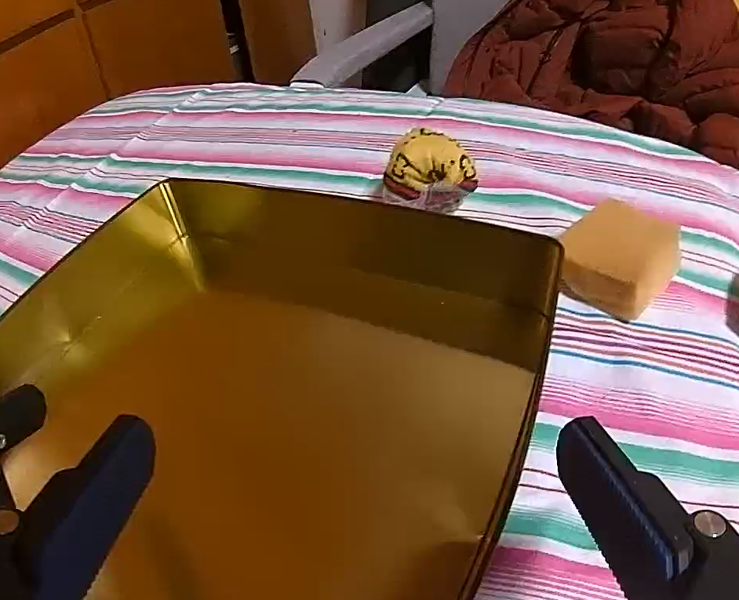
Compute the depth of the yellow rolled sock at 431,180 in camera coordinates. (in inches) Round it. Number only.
11
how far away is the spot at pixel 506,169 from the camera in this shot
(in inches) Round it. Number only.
14
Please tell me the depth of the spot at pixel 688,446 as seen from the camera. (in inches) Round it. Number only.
7
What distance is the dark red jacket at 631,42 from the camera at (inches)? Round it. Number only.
25
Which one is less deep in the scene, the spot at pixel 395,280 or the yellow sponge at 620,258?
yellow sponge at 620,258
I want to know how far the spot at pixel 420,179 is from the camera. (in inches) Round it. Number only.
11
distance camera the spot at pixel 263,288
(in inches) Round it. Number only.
12
